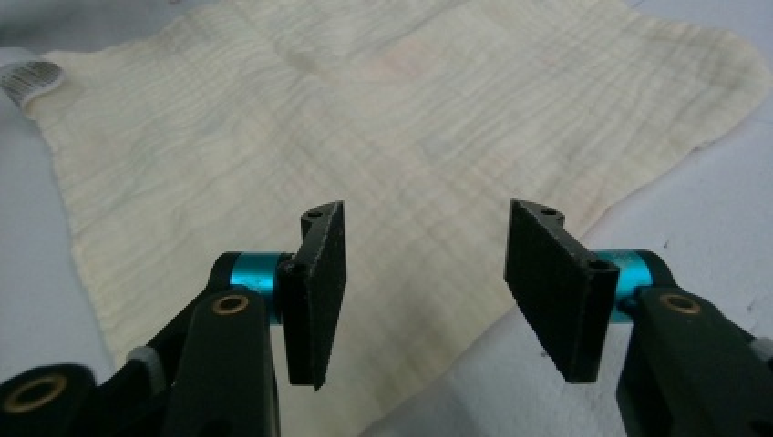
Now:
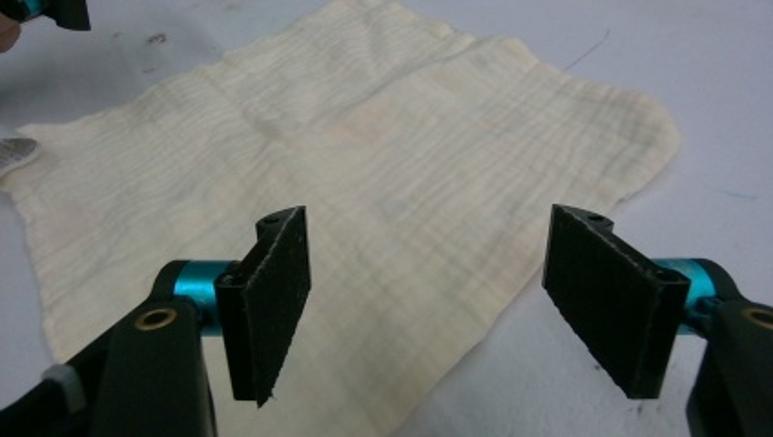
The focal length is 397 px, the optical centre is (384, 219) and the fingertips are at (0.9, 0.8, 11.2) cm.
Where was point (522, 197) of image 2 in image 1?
[581, 141]
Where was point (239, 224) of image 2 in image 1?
[271, 159]
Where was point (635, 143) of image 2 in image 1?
[717, 86]
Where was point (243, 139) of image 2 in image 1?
[275, 72]
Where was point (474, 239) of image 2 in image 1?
[527, 183]
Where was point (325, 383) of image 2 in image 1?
[363, 324]
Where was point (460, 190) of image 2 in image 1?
[512, 131]
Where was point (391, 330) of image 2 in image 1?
[435, 273]
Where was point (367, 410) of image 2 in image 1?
[407, 354]
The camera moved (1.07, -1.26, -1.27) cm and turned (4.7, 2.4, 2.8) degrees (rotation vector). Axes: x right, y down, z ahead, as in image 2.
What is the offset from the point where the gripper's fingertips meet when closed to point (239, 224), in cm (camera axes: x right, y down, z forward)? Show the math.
In image 1: (271, 159)
Lens distortion: small
Corrected for the turn = (271, 159) rotated by (-4.7, -2.4, -2.8) degrees = (252, 197)
Shift in y = 197 - 224 = -27 px
Pixels from centre = 197 - 219 = -22 px
Depth = (focal length · move down - pixels from centre · move ahead) / shift = (397 · (-1.26) - (-22) · (-1.27)) / (-27) = (-500.22 - 27.94) / (-27) = -528.16 / (-27) = 19.6 cm
Right of the camera = (x - centre x) · depth / focal length = (239 - 384) · 19.6 / 397 = -7.2 cm
Down from the camera = (y - centre y) · depth / focal length = (224 - 219) · 19.6 / 397 = 0.2 cm
Offset = (right, down, depth) - fingertips = (-7.2, 0.2, 19.6) - (0.9, 0.8, 11.2) = (-8.1, -0.6, 8.4) cm
Would closing now pinch that exact spot? no
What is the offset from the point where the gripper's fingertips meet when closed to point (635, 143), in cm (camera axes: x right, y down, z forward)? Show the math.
In image 1: (717, 86)
Lens distortion: small
Corrected for the turn = (717, 86) rotated by (-4.7, -2.4, -2.8) degrees = (676, 110)
Shift in x = 676 - 635 = 41 px
Pixels from centre = 676 - 384 = 292 px
Depth = (focal length · move right - pixels from centre · move ahead) / shift = (397 · 1.07 - 292 · (-1.27)) / 41 = (424.79 - (-370.84)) / 41 = 795.63 / 41 = 19.4 cm
Right of the camera = (x - centre x) · depth / focal length = (635 - 384) · 19.4 / 397 = 12.3 cm
Down from the camera = (y - centre y) · depth / focal length = (143 - 219) · 19.4 / 397 = -3.7 cm
Offset = (right, down, depth) - fingertips = (12.3, -3.7, 19.4) - (0.9, 0.8, 11.2) = (11.4, -4.5, 8.2) cm
Would closing now pinch that exact spot? no
